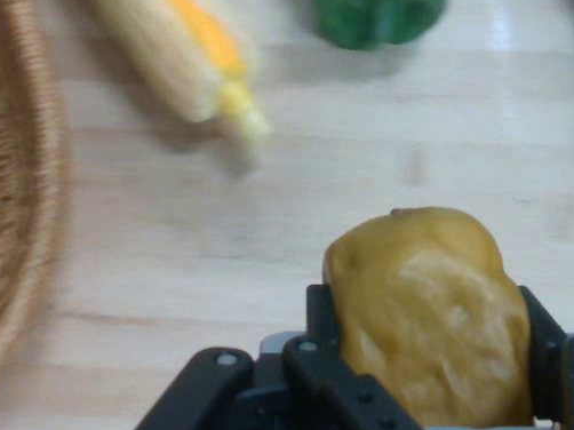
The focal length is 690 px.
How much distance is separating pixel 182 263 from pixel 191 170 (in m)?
0.048

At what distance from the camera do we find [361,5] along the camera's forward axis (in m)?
0.319

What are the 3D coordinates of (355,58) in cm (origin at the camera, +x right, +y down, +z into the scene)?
(3.6, -8.3, 36.2)

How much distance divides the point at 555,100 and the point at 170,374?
240 mm

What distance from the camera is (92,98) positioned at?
36.7 cm

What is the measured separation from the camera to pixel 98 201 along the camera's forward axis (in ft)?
1.190

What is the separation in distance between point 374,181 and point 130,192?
12.7 cm

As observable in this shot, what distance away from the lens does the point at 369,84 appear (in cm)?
36.1

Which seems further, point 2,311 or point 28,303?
point 2,311

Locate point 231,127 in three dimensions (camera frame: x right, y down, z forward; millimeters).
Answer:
(-28, -45, 352)

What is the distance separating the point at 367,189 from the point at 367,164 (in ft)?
0.043

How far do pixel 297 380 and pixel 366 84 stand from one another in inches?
10.21

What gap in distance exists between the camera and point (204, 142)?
1.190ft

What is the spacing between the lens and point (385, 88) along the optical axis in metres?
0.360

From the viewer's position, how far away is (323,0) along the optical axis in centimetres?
32.8

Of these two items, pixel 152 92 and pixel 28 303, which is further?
pixel 152 92

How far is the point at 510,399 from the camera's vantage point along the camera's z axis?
0.142 metres

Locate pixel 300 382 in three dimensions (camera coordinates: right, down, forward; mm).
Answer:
(2, 30, 123)

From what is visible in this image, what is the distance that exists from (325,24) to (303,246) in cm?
11.4

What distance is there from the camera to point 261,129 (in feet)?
1.141
